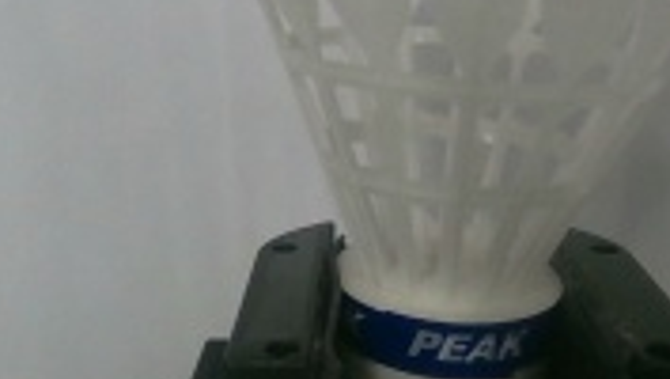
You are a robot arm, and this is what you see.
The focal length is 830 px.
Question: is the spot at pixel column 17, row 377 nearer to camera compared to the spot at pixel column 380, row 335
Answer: Nope.

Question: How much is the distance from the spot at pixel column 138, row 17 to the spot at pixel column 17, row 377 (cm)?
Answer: 7.0

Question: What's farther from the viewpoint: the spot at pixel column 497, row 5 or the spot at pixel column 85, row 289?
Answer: spot at pixel column 85, row 289

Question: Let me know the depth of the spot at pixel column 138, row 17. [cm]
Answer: 15.3

